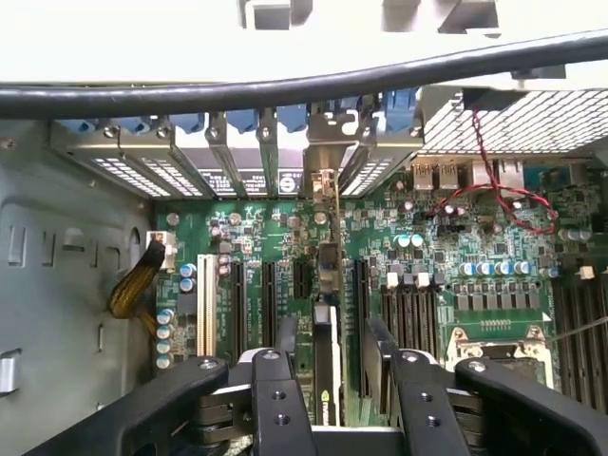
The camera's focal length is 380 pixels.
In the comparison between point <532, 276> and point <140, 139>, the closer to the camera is point <140, 139>.
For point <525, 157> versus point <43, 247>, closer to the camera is point <43, 247>.
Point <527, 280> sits 0.26 metres from the camera.
